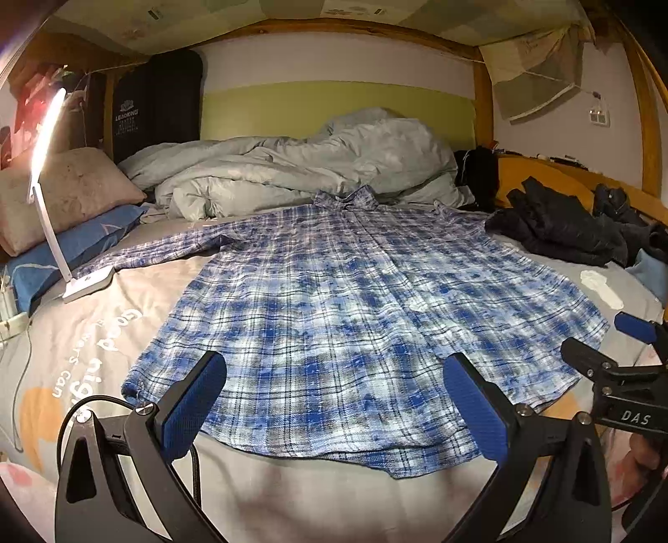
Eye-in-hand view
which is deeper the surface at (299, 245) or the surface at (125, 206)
the surface at (125, 206)

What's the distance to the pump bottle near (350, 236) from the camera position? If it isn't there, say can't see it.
can't see it

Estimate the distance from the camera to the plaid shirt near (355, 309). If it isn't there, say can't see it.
approx. 311 millimeters

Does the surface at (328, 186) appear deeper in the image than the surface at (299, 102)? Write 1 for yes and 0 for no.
0

